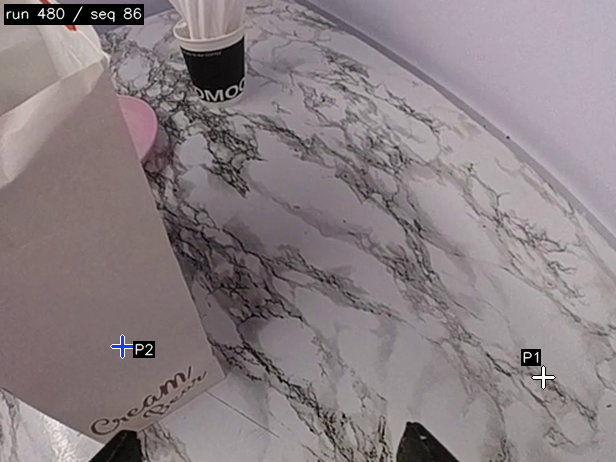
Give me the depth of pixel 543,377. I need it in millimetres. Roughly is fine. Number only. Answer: 318
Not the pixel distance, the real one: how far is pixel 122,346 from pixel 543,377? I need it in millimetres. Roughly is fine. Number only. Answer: 333
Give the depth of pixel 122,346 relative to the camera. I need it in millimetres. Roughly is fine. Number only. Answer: 203
